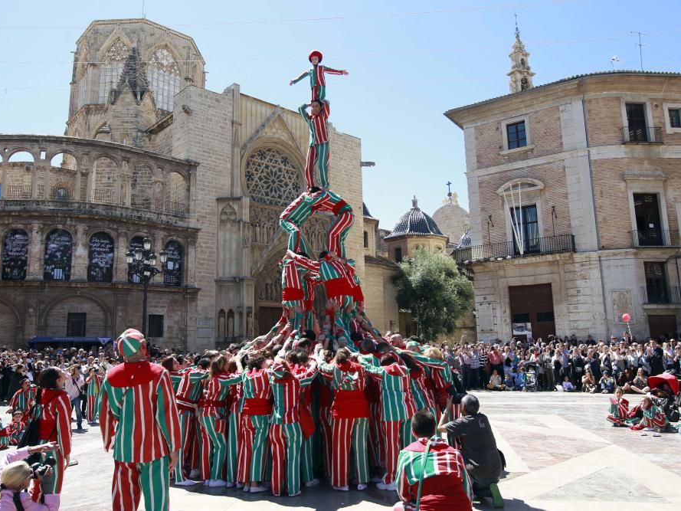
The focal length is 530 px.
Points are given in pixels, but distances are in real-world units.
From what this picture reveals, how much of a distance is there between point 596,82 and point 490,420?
17948mm

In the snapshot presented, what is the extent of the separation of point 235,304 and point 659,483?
22.7 m

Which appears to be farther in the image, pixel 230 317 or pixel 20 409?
pixel 230 317

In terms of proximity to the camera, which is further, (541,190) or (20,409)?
(541,190)

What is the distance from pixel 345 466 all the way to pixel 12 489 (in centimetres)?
371

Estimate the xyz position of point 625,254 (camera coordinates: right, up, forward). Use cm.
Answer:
(1177, 3, 2210)

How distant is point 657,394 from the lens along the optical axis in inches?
408

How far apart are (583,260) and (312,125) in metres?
16.5

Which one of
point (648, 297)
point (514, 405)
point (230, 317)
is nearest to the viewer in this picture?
point (514, 405)

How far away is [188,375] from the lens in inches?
286

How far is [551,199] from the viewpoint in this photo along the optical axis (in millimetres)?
23791

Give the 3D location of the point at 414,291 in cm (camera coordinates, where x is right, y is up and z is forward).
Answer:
(527, -255, 3778)

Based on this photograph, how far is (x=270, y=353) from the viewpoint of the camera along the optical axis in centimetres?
850

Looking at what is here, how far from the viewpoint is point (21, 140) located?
23.8 meters

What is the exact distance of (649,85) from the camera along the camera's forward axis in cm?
2352

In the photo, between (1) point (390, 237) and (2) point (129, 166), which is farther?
(1) point (390, 237)

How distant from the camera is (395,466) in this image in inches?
262

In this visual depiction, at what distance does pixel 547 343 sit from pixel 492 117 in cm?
1096

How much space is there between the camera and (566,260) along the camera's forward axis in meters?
22.9

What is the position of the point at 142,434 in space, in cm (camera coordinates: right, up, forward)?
(-164, -148, 438)

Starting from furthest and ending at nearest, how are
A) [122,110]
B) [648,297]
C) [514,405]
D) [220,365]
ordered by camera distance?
[122,110] > [648,297] > [514,405] > [220,365]

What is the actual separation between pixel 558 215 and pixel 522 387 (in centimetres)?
873

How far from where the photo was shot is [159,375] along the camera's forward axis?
14.8ft
